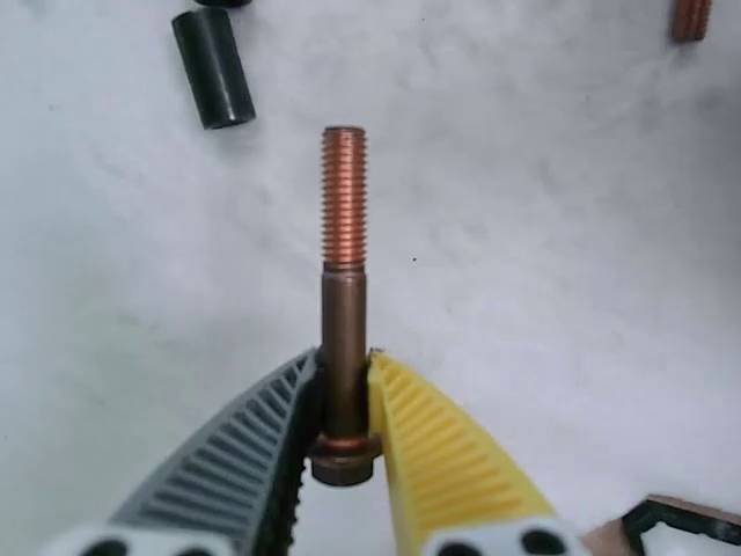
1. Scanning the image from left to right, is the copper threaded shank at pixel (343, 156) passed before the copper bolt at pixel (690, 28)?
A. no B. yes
B
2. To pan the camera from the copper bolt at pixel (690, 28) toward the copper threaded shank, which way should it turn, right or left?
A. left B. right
A
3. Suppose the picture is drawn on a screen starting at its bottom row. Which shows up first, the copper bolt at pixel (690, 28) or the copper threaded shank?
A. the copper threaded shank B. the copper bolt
A
